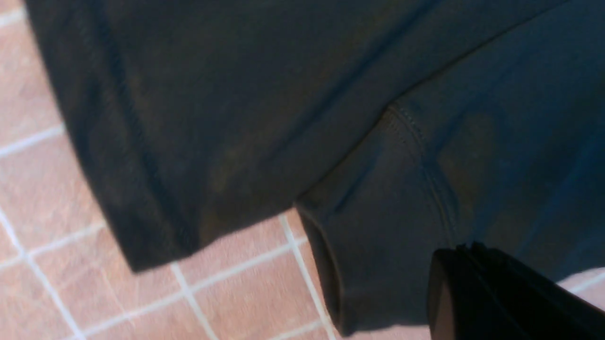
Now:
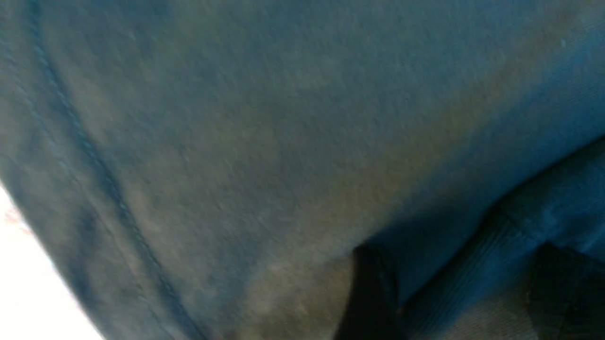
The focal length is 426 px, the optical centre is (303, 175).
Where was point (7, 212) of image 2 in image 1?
[32, 90]
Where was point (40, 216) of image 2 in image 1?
[59, 94]
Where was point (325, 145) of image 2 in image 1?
[272, 60]
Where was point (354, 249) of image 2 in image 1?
[288, 138]
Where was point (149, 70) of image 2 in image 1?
out of view
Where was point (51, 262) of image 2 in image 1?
[60, 134]
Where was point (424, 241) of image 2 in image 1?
[335, 137]
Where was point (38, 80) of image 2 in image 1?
out of view
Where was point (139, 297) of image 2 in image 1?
[126, 168]
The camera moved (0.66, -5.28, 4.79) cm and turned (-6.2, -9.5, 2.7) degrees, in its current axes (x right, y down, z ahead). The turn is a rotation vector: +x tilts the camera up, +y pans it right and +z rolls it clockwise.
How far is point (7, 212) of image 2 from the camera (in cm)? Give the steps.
Match in image 1: (32, 90)
Lens distortion: small
Without the rotation = (32, 90) rotated by (6.2, 9.5, -2.7) degrees = (113, 61)
Disparity in y = 61 - 212 = -151 px
Pixels from centre = 61 - 175 = -114 px
Depth = (focal length * move down - pixels from centre * move ahead) / disparity = (426 * (-5.28) - (-114) * 4.79) / (-151) = (-2249.28 - (-546.06)) / (-151) = -1703.22 / (-151) = 11.3 cm
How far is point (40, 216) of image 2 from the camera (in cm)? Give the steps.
Match in image 1: (59, 94)
Lens distortion: small
Without the rotation = (59, 94) rotated by (6.2, 9.5, -2.7) degrees = (137, 63)
Disparity in y = 63 - 216 = -153 px
Pixels from centre = 63 - 175 = -112 px
Depth = (focal length * move down - pixels from centre * move ahead) / disparity = (426 * (-5.28) - (-112) * 4.79) / (-153) = (-2249.28 - (-536.48)) / (-153) = -1712.8 / (-153) = 11.2 cm
